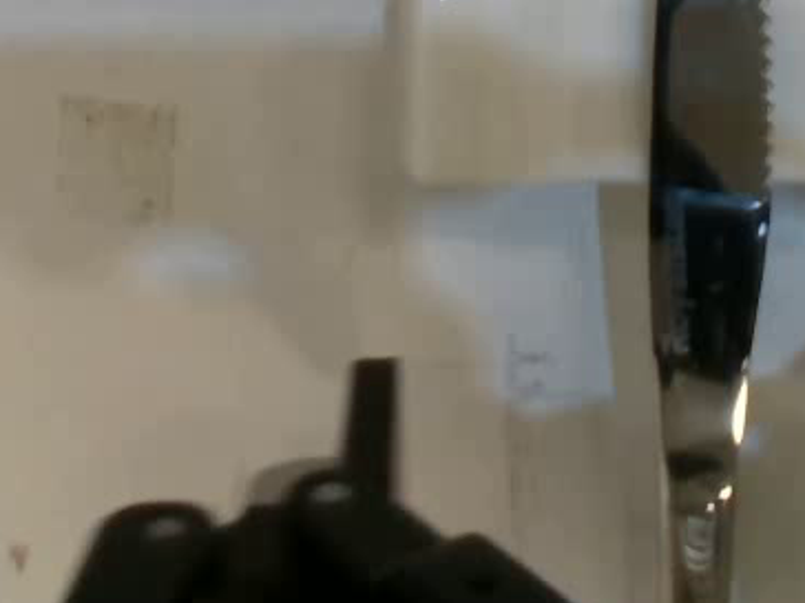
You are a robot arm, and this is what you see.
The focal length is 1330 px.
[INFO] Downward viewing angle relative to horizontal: 78 deg
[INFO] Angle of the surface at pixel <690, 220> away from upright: 76 deg
